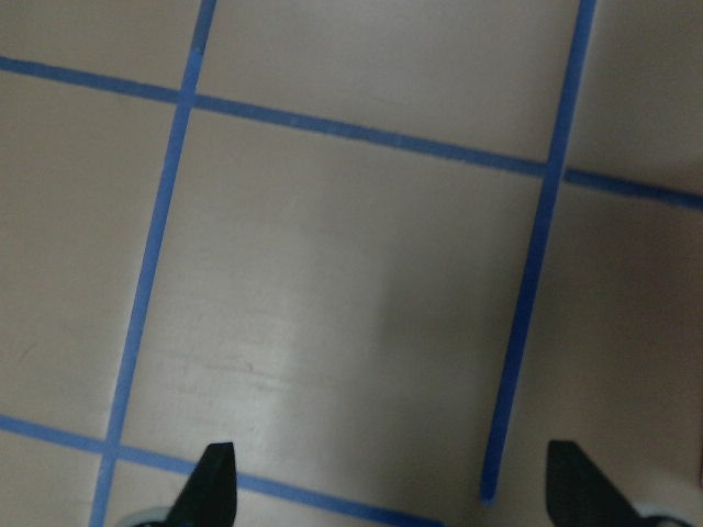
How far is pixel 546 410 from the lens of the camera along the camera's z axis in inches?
12.51

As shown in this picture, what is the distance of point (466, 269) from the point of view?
32.3 cm

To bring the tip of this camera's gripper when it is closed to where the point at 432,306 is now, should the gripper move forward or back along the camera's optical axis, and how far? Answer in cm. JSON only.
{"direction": "forward", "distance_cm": 16.3}

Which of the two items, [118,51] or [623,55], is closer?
[623,55]

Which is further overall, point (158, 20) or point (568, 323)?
point (158, 20)

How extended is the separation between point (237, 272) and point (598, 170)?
9.36 inches

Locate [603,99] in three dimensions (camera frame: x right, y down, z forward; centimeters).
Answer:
(15.6, -10.5, 31.9)

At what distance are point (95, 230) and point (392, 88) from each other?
0.713 feet

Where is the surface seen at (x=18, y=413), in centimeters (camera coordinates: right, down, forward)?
(-22.5, 9.9, 34.0)

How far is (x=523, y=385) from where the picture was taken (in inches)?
12.56

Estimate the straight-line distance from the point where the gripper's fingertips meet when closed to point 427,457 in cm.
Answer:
17.7

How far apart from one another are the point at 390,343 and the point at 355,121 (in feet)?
0.47

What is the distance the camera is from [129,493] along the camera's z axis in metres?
0.33

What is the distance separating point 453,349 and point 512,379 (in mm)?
41

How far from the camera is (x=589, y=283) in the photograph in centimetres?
31.8

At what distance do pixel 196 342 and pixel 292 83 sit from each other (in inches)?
7.09

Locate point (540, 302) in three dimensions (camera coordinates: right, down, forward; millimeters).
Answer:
(117, 23, 319)

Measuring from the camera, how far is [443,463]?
12.65 inches

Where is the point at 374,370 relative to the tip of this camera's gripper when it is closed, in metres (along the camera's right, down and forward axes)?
(0.000, 0.010, 0.165)

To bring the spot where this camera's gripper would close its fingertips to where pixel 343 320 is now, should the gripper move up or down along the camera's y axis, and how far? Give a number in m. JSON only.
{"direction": "up", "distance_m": 0.022}

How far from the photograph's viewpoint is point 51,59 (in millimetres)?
343

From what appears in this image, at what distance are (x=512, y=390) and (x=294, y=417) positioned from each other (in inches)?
5.47

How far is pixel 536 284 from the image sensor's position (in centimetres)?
32.0

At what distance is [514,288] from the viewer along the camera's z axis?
0.32m

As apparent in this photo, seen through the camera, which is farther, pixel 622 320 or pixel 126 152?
pixel 126 152
